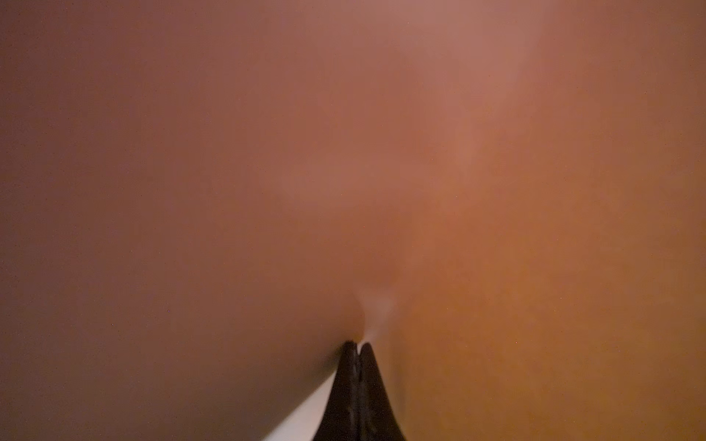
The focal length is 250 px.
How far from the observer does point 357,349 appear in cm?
8.9

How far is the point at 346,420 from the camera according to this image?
61 millimetres

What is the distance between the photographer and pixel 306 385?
0.091 metres

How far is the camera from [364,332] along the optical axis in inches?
4.03

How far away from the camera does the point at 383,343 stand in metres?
0.107

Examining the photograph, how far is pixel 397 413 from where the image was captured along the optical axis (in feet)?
0.319

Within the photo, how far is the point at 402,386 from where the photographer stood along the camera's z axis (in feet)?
0.327
